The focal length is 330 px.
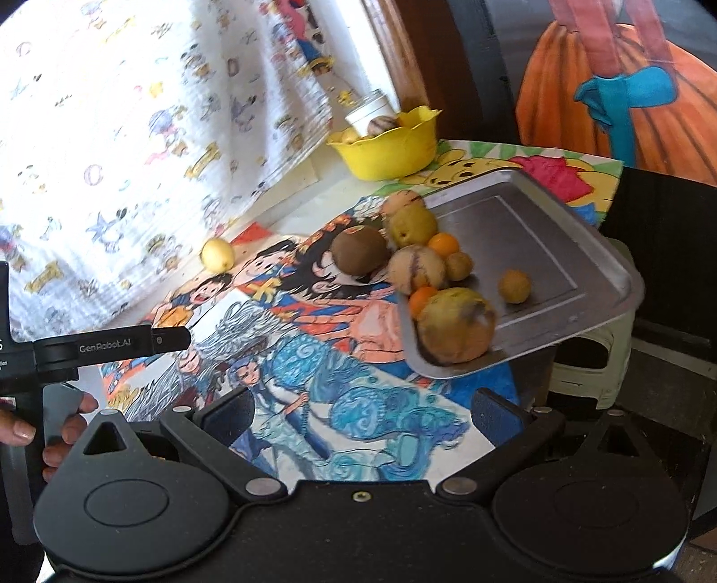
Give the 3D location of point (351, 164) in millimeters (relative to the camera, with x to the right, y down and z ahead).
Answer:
(-20, -260, 559)

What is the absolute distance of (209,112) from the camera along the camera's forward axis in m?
0.411

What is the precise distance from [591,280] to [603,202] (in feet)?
0.565

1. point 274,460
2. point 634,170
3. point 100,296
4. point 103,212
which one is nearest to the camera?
point 274,460

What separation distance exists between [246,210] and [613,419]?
577 mm

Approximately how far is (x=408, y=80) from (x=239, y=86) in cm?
33.9

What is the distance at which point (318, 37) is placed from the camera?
52.0 centimetres

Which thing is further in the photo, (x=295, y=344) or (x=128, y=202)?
(x=128, y=202)

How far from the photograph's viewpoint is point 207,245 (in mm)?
492

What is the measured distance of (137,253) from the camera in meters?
0.409

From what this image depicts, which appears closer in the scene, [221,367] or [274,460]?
[274,460]

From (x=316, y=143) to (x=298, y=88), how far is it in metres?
0.119

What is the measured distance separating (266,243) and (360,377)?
0.366 m

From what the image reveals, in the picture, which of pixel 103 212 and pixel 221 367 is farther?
pixel 103 212

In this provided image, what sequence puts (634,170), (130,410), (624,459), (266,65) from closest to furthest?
(624,459)
(130,410)
(266,65)
(634,170)

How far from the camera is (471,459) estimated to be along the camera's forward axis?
17.6 cm

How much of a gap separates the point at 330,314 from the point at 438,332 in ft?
0.503

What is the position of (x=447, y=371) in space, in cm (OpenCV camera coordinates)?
(5.8, 4.3, 22.3)

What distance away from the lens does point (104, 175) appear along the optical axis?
1.117 feet

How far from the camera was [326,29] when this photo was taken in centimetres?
52.4

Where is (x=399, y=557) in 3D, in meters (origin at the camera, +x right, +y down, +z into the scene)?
(0.006, 0.037, 0.040)

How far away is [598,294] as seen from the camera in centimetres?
22.2

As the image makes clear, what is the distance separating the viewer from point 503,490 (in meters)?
0.052
